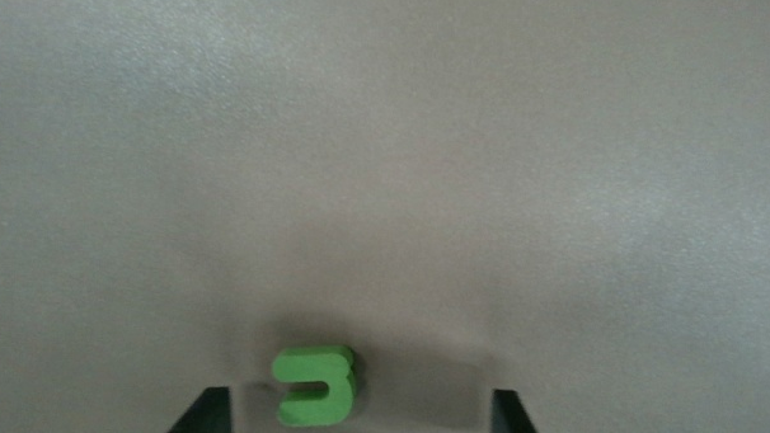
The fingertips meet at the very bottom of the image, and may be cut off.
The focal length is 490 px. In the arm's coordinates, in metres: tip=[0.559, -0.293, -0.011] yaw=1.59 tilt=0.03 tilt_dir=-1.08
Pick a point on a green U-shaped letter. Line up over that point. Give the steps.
Green U-shaped letter: pixel (341, 395)
Where the gripper would land: (360, 421)
Gap right in the image ≈ -0.005 m
Gap up in the image ≈ 0.014 m
Image right, in the arm's axes = (cos(yaw), sin(yaw)) = (cos(1.59), sin(1.59)) = (-0.019, 1.000)
Image up, in the arm's axes = (-sin(yaw), cos(yaw)) = (-1.000, -0.019)
Move = gap right × image right + gap up × image up = -0.005 × (-0.019, 1.000) + 0.014 × (-1.000, -0.019) = (-0.014, -0.005) m
New position = tip + move = (0.559, -0.293) + (-0.014, -0.005) = (0.545, -0.298) m
Length of the move = √((-0.014)² + (-0.005)²) = 0.015 m
Lined up before moving (within 0.02 m)? 0.015 < 0.02, so yes
